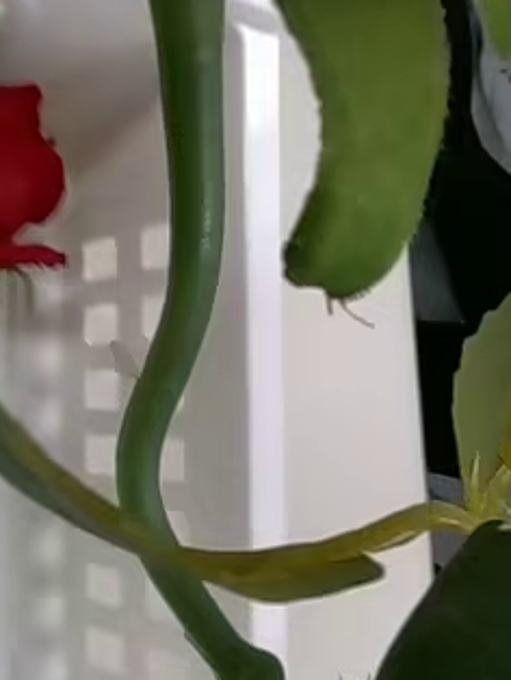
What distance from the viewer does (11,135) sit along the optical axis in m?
0.264

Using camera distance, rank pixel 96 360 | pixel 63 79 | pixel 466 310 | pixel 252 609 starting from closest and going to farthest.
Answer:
1. pixel 252 609
2. pixel 63 79
3. pixel 96 360
4. pixel 466 310

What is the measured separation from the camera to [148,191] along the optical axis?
305mm

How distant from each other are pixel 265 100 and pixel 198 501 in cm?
13.2

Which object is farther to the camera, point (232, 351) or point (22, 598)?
point (22, 598)

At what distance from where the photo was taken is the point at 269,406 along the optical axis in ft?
0.890

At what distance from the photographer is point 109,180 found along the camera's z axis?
32.2cm

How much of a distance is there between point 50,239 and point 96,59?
79 millimetres

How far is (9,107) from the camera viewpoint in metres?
0.267

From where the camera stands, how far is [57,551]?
0.328 metres

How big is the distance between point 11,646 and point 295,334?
0.204 meters

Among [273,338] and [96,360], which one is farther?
[96,360]

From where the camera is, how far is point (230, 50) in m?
0.279

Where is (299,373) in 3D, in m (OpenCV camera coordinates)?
(0.022, 0.018, 0.435)

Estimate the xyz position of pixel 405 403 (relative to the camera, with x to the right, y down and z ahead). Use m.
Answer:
(0.086, 0.037, 0.488)

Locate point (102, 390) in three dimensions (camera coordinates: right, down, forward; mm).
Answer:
(-58, 19, 321)

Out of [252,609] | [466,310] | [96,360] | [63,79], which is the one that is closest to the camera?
[252,609]

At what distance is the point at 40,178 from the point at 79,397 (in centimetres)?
9.3

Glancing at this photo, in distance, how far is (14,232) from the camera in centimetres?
28.1

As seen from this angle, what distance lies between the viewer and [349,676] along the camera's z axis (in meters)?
0.437

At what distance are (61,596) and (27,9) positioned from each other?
211 mm

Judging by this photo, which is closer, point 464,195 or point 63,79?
point 63,79

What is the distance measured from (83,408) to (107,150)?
0.098m
